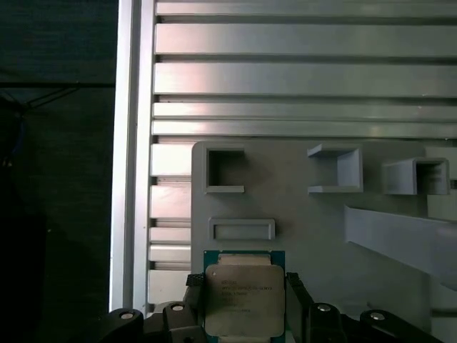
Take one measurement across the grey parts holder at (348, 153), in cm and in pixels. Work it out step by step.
Physical span ≈ 3.9 cm
Opposite edges: (335, 143), (335, 192)
Span in the image = 192 - 143 = 49 px
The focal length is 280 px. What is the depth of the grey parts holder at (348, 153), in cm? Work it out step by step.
Distance = focal length × physical span / span in the image = 280 × 3.9 / 49 = 22.3 cm
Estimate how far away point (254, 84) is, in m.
0.27
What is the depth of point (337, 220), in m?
0.26
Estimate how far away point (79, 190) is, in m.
1.11
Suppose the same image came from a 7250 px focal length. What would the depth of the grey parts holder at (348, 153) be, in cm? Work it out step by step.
Distance = focal length × physical span / span in the image = 7250 × 3.9 / 49 = 577.0 cm
